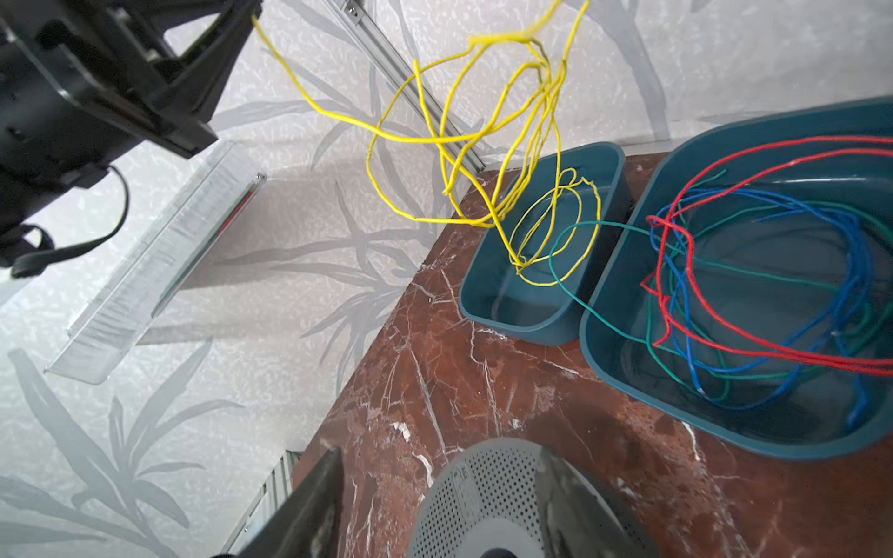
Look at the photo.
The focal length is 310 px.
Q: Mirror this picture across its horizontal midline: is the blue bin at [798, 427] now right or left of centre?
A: right
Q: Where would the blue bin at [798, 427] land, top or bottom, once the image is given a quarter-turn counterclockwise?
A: top
